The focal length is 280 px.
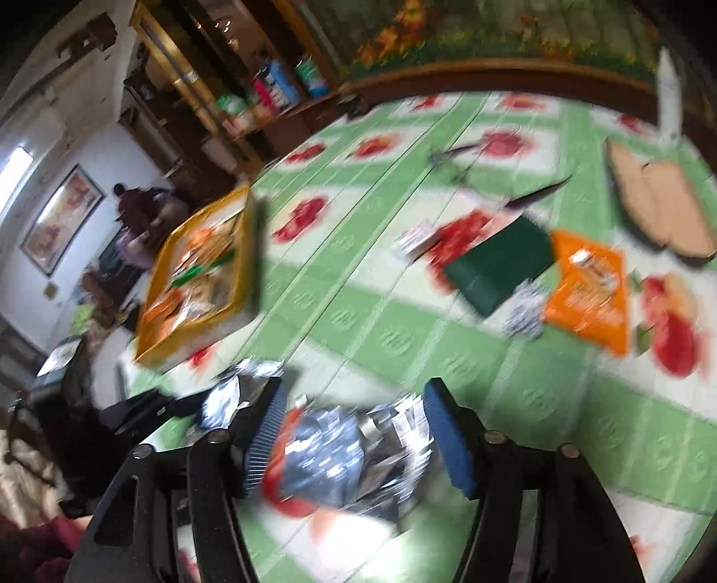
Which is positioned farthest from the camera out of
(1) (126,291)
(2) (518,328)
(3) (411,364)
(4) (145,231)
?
(1) (126,291)

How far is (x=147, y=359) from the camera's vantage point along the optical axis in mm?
261

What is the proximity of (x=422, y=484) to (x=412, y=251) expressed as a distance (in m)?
0.161

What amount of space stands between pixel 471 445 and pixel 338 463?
0.078 meters

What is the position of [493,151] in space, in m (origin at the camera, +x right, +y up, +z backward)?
(0.167, 0.189, -0.259)

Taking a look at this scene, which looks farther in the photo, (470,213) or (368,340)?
(470,213)

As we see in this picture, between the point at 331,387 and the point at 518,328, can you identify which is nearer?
the point at 518,328

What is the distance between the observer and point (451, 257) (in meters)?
0.201

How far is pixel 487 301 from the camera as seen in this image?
0.162 metres

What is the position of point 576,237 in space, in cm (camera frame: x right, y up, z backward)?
(16.3, 5.3, -14.8)

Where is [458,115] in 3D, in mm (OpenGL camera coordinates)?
(173, 323, -350)

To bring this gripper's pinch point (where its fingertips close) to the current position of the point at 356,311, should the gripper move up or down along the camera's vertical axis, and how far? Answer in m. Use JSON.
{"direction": "up", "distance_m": 0.036}

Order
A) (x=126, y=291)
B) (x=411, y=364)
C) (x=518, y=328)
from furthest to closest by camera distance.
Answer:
(x=126, y=291), (x=411, y=364), (x=518, y=328)

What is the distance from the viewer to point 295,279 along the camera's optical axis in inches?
10.62

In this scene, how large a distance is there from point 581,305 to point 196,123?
4.618 meters

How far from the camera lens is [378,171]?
32.7cm

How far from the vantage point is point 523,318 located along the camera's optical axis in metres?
0.139

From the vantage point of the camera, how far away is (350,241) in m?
0.264

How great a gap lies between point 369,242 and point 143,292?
3.935 metres

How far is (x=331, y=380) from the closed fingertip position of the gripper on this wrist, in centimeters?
6.2

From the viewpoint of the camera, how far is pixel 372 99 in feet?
3.569

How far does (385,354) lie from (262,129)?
185.7cm

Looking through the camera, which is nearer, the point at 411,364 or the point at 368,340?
the point at 411,364

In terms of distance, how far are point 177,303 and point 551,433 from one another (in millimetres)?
398

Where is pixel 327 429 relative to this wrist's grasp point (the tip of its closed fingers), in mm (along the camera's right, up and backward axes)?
(-16, -28, -10)

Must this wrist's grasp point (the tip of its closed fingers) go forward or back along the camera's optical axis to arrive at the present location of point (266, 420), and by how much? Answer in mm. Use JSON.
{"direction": "back", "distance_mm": 38}

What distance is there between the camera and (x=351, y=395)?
17.5 centimetres
